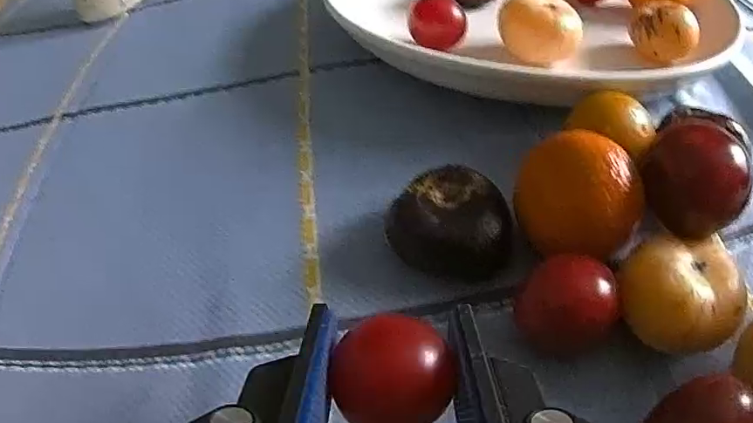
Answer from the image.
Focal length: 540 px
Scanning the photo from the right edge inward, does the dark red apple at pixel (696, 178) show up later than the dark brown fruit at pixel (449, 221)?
no
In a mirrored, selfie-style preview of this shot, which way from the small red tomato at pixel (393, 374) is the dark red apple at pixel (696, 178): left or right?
left
